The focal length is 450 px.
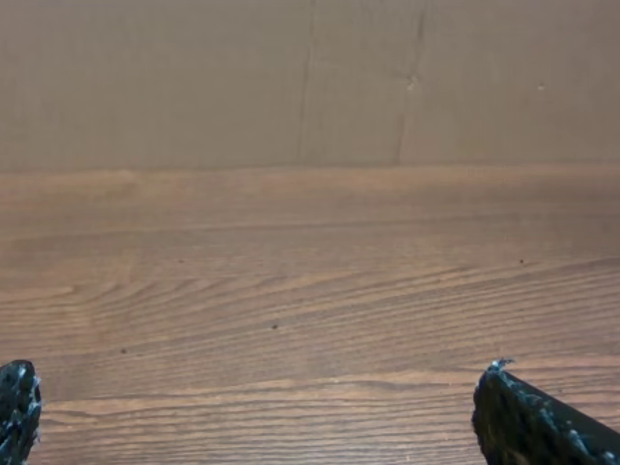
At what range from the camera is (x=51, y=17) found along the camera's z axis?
481 mm

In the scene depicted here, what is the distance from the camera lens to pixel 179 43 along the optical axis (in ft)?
1.73

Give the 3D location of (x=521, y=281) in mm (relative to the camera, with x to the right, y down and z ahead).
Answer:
(194, 45, 437)

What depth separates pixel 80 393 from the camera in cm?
27.9

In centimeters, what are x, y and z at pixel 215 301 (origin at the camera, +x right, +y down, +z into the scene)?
(-8.0, 5.7, 37.2)

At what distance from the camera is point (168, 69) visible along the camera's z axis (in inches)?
21.17

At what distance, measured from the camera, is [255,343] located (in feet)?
1.10

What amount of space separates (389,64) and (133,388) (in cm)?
50.1

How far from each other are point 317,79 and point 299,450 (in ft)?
1.51

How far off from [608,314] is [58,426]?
43.2 cm

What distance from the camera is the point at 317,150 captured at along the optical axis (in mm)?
637

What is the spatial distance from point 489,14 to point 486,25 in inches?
0.52

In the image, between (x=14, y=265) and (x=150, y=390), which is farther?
(x=14, y=265)

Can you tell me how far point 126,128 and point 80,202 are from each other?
0.403ft

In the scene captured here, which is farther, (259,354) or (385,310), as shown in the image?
(385,310)

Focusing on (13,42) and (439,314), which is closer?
(439,314)

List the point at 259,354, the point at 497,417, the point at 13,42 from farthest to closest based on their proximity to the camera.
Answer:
the point at 13,42 > the point at 259,354 > the point at 497,417

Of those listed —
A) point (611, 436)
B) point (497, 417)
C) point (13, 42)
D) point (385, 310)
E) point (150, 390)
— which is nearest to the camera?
point (611, 436)

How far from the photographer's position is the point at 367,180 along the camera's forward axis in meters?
0.61

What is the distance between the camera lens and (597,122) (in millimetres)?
718

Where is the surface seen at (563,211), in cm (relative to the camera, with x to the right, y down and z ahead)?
(30.8, -2.6, 57.9)

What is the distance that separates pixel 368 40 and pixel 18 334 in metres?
0.51

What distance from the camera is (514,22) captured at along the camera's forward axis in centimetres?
61.2
